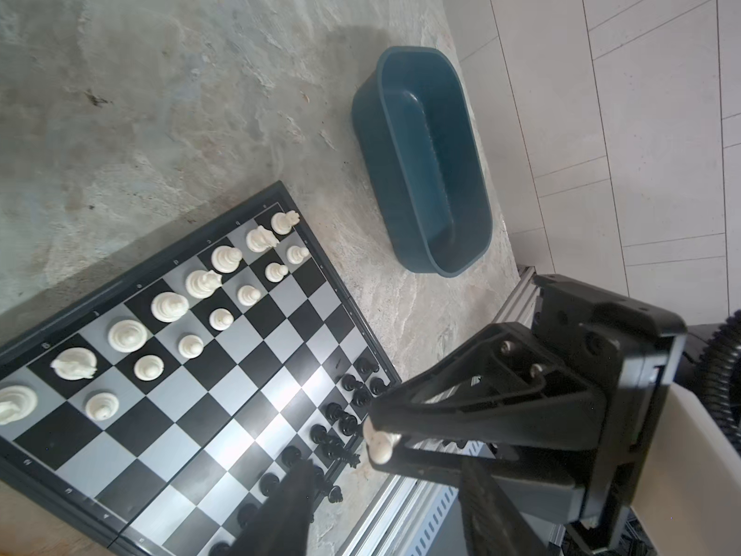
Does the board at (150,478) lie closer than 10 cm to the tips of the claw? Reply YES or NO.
NO.
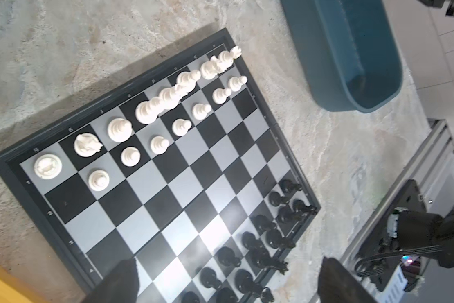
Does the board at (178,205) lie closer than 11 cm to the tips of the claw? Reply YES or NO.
NO.
